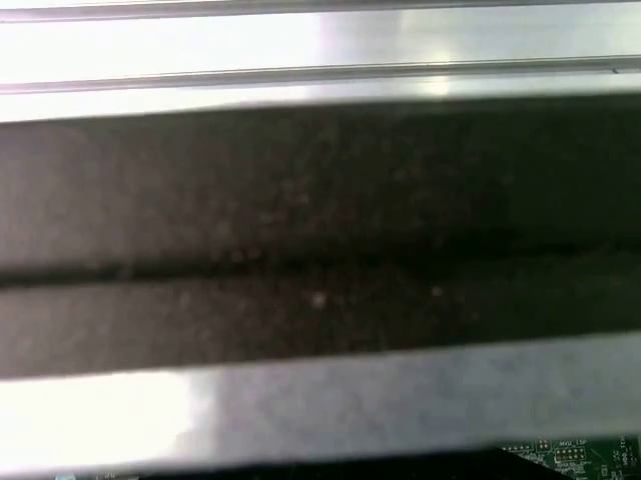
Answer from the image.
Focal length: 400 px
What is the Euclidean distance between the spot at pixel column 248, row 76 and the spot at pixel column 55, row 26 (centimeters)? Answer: 10.2 centimeters.
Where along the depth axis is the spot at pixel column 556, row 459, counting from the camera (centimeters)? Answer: 16.4 centimeters.
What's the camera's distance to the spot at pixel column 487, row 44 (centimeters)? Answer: 20.6 centimeters.
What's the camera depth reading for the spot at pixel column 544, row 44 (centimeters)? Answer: 20.7 centimeters.
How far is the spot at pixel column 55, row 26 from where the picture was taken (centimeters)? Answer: 20.0 centimeters.
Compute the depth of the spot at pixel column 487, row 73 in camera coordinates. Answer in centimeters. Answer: 20.7 centimeters.
